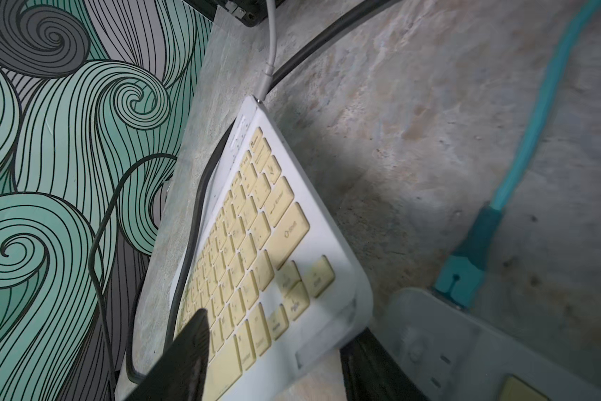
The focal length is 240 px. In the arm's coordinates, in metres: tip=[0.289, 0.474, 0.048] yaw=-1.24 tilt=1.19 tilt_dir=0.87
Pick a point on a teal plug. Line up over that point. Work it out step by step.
Teal plug: at (460, 276)
Spot straight below the gripper: (278, 322)
Offset right in the picture ≈ 0.056 m
Offset up in the picture ≈ 0.015 m
Picture right, in the arm's axes = (cos(yaw), sin(yaw)) = (cos(-1.24), sin(-1.24)) = (0.325, -0.946)
Picture up, in the arm's axes = (-sin(yaw), cos(yaw)) = (0.946, 0.325)
Move = offset right × picture right + offset up × picture up = 0.056 × (0.325, -0.946) + 0.015 × (0.946, 0.325) = (0.032, -0.048) m
Target = tip + move = (0.289, 0.474) + (0.032, -0.048) = (0.321, 0.426) m
Distance to move = √(0.032² + (-0.048)²) = 0.058 m
Lined up already (within 0.02 m)? 0.058 ≥ 0.02, so no
